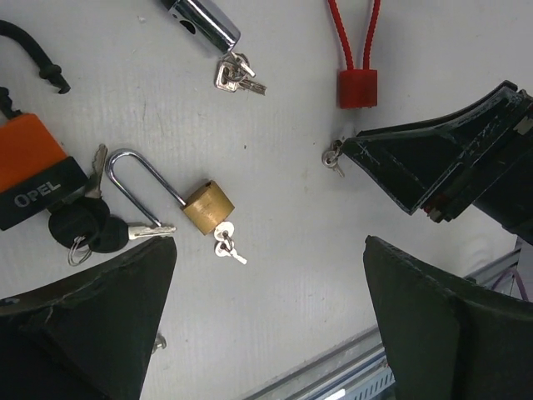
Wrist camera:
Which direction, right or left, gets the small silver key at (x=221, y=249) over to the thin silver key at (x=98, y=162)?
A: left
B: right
A
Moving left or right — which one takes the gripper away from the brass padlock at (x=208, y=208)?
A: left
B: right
B
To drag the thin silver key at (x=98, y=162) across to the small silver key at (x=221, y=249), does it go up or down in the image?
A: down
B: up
A
